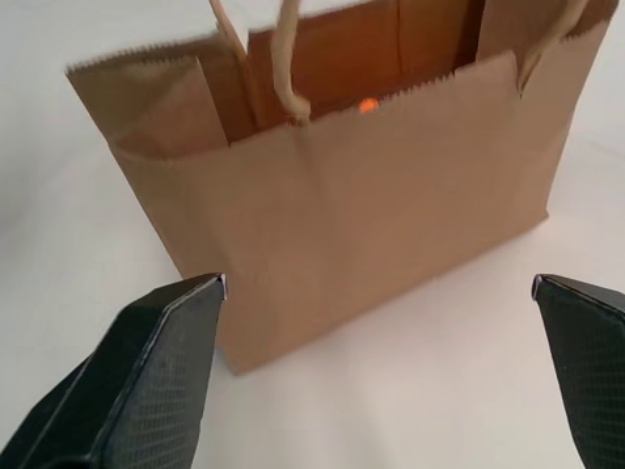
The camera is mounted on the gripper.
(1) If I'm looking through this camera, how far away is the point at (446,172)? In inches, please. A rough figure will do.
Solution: 9
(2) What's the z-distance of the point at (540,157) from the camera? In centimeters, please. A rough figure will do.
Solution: 25
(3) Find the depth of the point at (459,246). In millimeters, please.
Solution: 270
